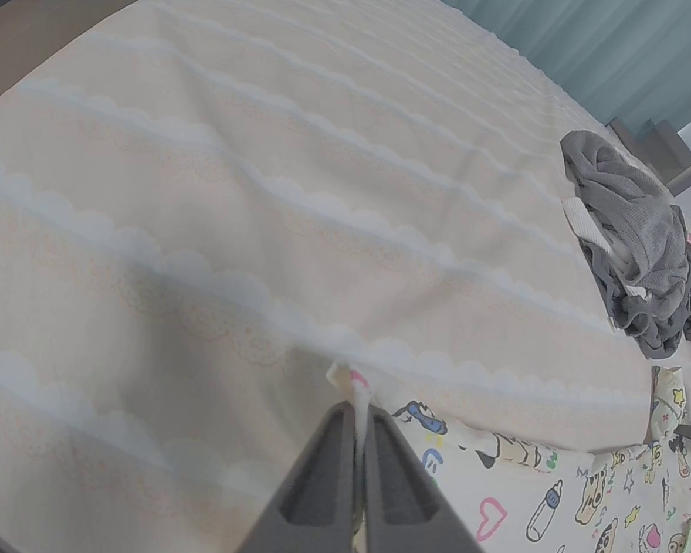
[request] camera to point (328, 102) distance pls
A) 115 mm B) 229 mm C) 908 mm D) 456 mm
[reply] B)
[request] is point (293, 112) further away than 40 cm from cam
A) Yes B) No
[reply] B)
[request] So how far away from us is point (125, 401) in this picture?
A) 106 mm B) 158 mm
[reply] A)
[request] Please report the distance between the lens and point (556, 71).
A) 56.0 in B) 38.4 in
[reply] B)
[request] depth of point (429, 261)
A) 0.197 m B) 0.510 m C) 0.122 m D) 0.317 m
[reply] A)
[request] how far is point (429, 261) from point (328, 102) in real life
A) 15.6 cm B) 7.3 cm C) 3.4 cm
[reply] A)
